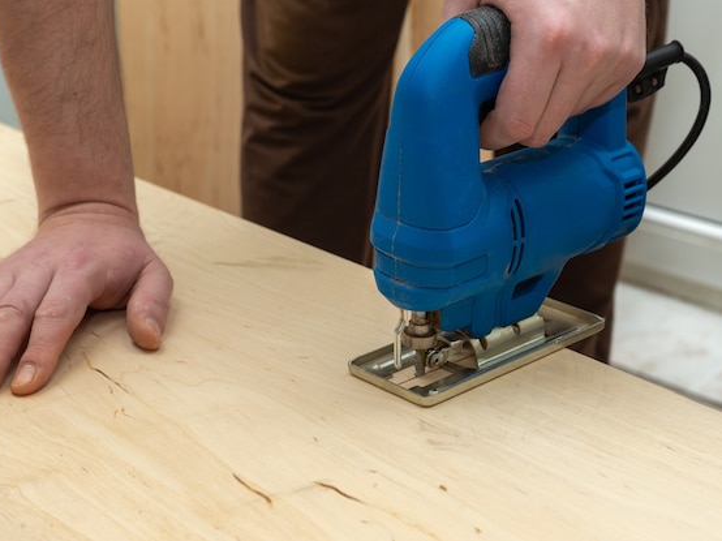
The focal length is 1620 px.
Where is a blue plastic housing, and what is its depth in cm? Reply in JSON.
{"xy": [494, 201], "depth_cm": 101.7}
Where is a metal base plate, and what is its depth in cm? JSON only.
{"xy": [460, 377], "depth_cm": 105.8}
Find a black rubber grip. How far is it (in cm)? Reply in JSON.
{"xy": [488, 39], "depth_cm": 96.9}
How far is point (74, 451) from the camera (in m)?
0.989
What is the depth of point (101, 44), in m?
1.269
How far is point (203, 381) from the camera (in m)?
1.063
